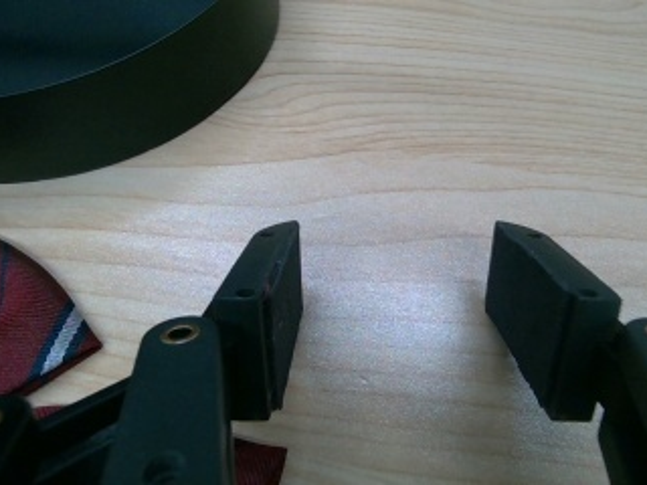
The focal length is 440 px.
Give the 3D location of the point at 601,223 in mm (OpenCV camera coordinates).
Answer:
(78, -5, 116)

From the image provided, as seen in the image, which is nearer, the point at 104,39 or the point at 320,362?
the point at 320,362

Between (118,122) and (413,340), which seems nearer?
(413,340)

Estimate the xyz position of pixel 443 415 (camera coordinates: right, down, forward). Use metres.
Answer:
(0.027, 0.038, 0.096)

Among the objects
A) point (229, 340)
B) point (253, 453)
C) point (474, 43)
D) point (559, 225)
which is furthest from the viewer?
point (474, 43)

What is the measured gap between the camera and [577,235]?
11.5 cm

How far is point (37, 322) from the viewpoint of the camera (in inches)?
4.28

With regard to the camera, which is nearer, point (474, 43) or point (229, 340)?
point (229, 340)

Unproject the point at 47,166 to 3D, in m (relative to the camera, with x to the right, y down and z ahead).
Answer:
(-0.078, -0.022, 0.131)

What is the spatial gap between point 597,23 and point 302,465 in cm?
18.2

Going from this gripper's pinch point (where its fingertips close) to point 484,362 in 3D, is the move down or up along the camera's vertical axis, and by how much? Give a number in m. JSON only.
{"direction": "down", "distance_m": 0.022}

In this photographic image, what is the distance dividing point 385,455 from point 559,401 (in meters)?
0.04

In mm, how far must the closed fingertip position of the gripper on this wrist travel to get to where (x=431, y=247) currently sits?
13

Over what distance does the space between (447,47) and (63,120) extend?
0.12 m

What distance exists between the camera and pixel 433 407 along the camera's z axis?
97mm

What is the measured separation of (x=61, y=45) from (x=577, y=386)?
19.0 cm

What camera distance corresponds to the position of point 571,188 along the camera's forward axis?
4.82 inches

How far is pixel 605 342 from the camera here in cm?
6.4

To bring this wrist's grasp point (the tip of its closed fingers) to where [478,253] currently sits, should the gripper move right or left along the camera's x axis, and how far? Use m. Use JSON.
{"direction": "right", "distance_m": 0.023}

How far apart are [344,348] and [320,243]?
0.03 meters

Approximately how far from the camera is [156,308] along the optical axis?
0.11 metres

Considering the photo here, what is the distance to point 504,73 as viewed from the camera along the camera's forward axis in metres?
0.15

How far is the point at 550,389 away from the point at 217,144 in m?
0.11

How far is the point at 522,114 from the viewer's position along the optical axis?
5.43 inches

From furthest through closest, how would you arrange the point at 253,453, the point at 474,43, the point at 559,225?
1. the point at 474,43
2. the point at 559,225
3. the point at 253,453

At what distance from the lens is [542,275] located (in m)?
0.07

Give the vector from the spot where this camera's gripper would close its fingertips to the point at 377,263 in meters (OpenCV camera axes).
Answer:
(-0.004, -0.001, 0.004)
